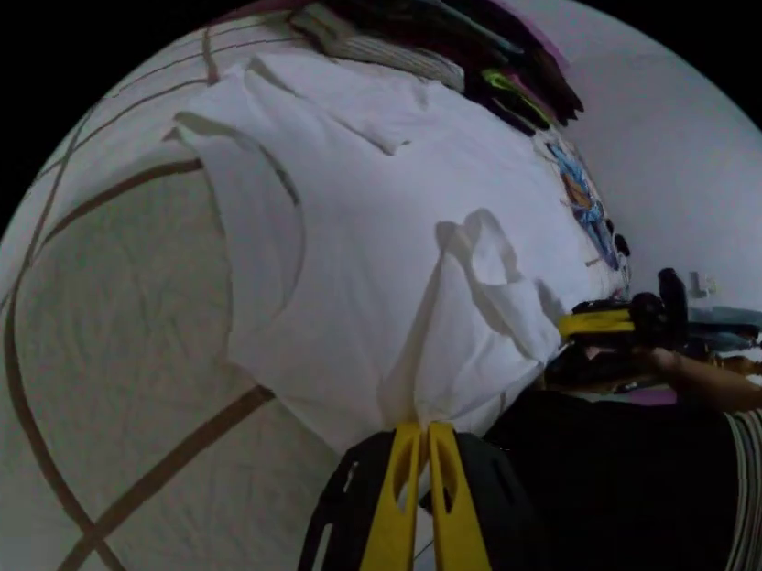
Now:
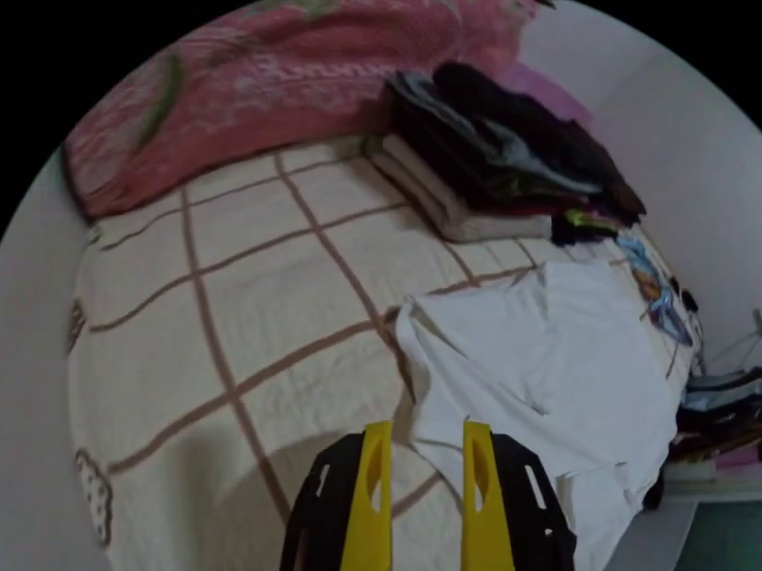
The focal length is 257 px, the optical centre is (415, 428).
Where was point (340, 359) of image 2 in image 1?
out of view
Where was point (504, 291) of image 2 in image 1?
[374, 78]
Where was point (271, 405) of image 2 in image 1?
out of view
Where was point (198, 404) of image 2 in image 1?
out of view
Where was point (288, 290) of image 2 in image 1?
out of view
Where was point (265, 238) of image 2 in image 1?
out of view
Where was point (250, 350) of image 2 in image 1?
out of view
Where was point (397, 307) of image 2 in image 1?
out of view
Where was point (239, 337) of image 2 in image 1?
out of view
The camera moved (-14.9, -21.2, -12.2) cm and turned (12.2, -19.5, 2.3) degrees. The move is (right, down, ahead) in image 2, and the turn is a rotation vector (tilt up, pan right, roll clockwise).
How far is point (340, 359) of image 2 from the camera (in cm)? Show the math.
In image 1: out of view, so can't triangulate
Depth by eye ~ 27.2 cm
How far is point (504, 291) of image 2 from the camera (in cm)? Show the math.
In image 1: (374, 78)
Lens distortion: too large to triangulate
Depth by eye ~ 35.4 cm
